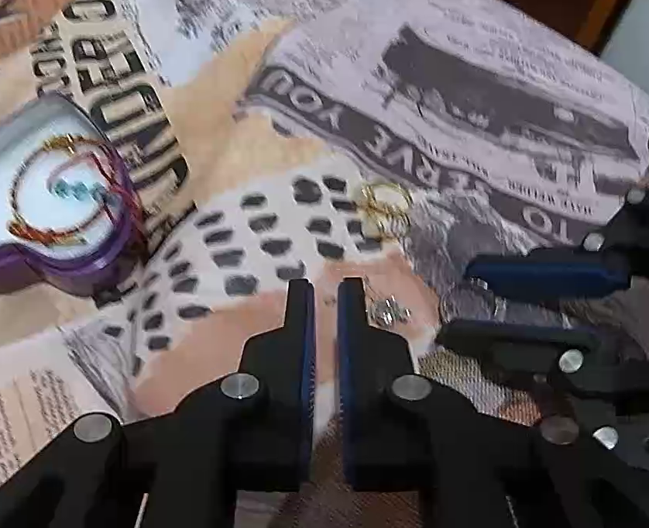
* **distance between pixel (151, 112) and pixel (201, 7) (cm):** 9.2
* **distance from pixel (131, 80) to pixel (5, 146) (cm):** 8.9
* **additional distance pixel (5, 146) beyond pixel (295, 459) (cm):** 12.2
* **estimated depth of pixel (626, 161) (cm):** 23.0
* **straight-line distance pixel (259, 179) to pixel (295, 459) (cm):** 13.7
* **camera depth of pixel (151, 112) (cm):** 24.6
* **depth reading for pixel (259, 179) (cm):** 19.2
